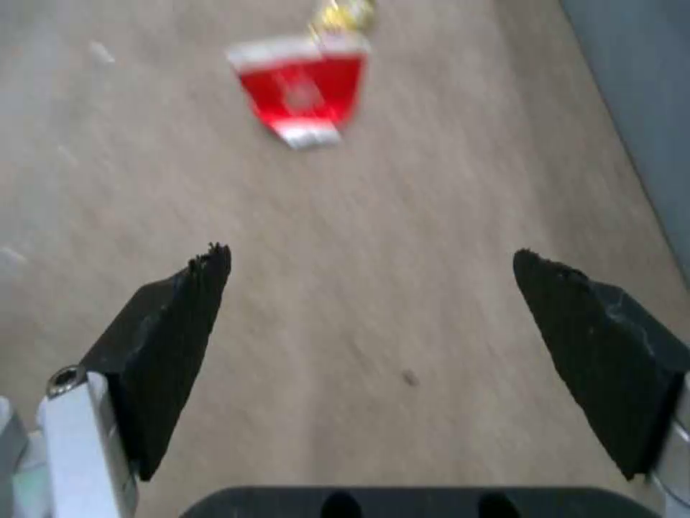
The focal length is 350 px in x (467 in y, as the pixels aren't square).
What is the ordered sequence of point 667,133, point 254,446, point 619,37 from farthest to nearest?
point 619,37 → point 667,133 → point 254,446

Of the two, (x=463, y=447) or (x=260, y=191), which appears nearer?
(x=463, y=447)

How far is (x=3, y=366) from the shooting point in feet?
1.09

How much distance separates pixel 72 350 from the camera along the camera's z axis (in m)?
0.34

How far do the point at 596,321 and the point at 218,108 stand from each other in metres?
0.52

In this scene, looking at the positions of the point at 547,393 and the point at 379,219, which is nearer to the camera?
the point at 547,393

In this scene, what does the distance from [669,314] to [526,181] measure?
18.3cm

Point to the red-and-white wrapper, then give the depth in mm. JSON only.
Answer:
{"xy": [301, 97], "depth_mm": 457}

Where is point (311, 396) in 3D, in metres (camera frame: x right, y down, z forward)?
(-0.032, 0.094, 0.326)

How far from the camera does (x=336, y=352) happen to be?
0.34 meters

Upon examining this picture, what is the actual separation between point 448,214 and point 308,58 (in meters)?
0.22

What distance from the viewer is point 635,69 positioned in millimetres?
435

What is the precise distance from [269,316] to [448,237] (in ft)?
0.71

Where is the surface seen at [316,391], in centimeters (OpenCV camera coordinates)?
(-2.7, 9.1, 32.8)

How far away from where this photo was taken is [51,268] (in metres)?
0.38

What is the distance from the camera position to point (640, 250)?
0.41 m

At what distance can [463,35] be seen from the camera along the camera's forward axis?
60.4cm

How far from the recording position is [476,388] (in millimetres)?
332
